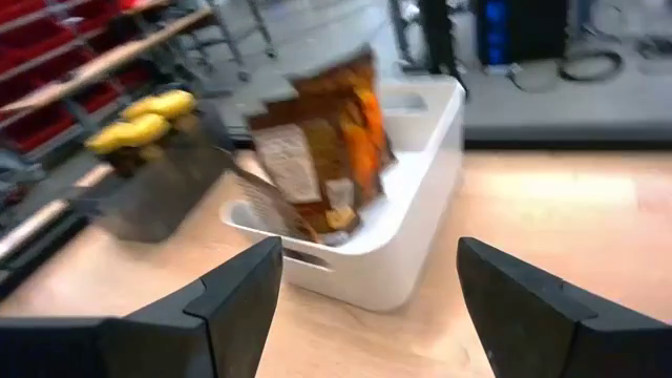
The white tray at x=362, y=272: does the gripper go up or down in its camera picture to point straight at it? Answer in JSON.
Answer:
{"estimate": "down"}
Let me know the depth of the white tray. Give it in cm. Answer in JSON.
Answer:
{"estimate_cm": 20.6}
